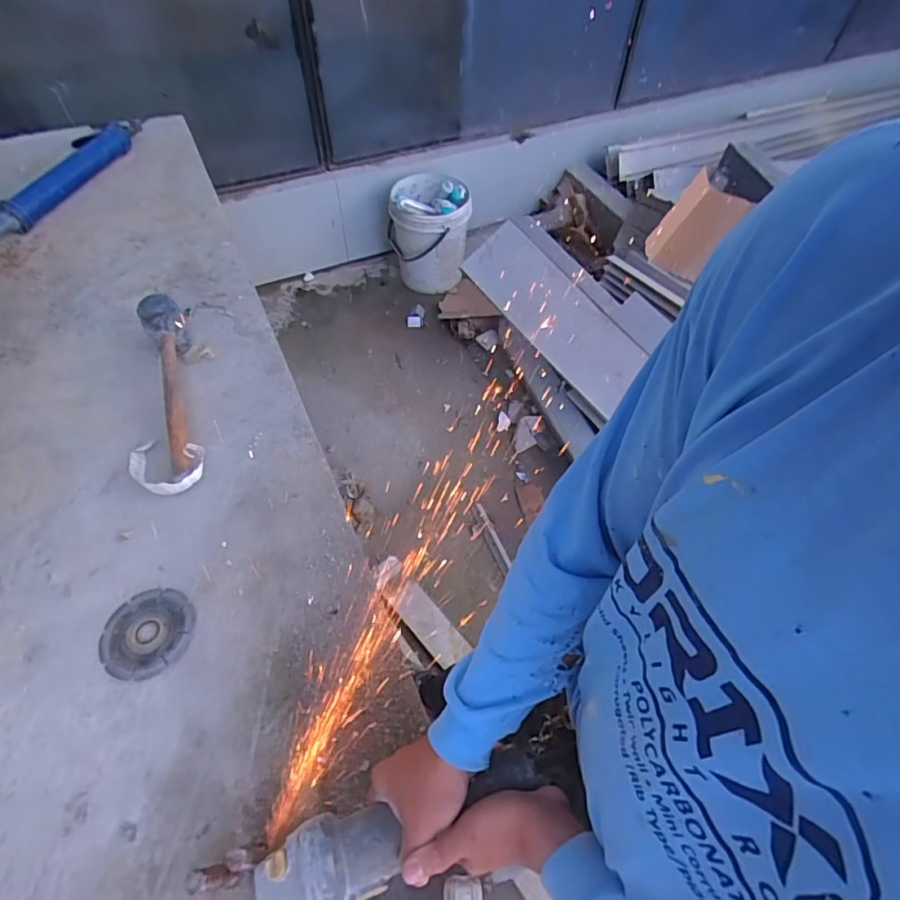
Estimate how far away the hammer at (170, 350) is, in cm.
77.8
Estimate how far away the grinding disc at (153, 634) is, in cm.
61.8
